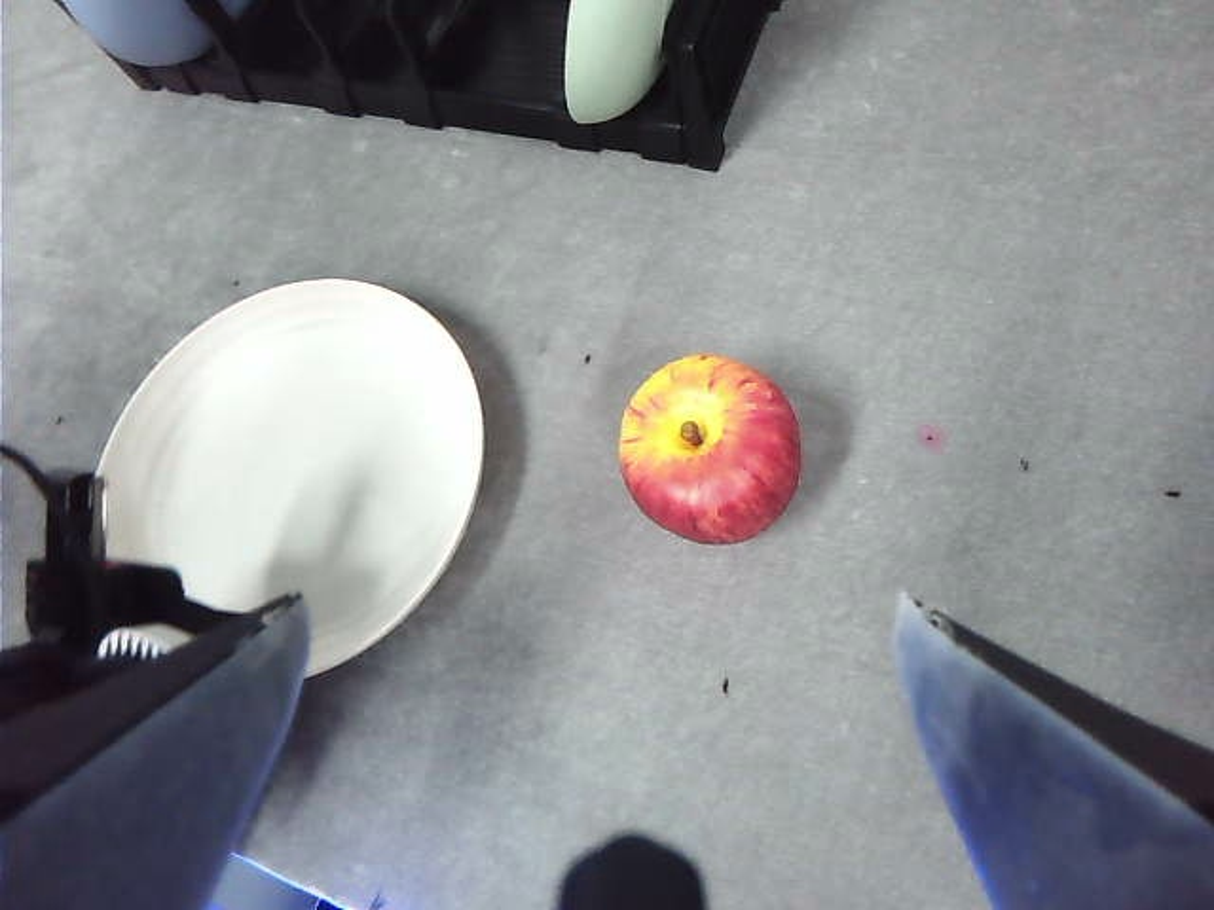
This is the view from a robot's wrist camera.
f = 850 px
Please tell me the depth of the apple located at (x=710, y=450) as seen from the camera.
Answer: Around 0.313 m.
Please tell me the depth of the rack located at (x=456, y=76) as seen from the camera.
Answer: Around 0.473 m.
Please tell me the depth of the plate located at (x=304, y=455) as seen from the camera.
Answer: Around 0.428 m.
What's the apple located at (x=710, y=450)'s width?
Answer: Around 0.068 m.
What's the straight distance from the rack located at (x=456, y=76) over to the plate located at (x=304, y=455)?
Answer: Around 0.224 m.
